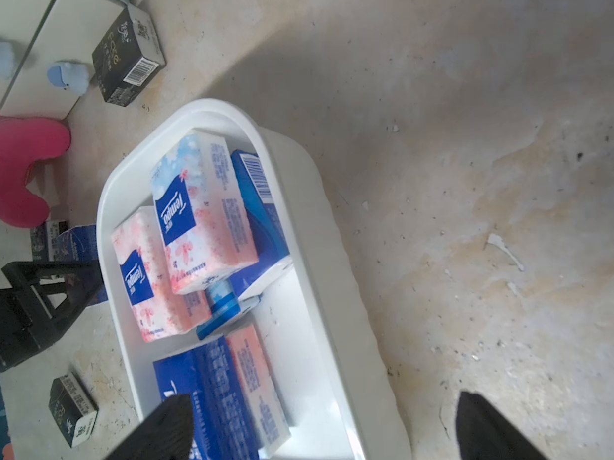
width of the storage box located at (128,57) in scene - 69mm
